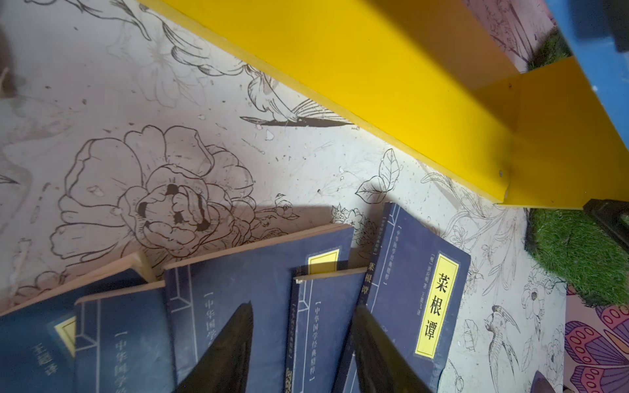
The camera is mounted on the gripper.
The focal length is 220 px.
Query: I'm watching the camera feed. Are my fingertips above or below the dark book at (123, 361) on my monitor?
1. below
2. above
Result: 2
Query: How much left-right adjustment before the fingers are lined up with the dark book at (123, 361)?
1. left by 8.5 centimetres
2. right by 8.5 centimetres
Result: 1
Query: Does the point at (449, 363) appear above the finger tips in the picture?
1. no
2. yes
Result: 1
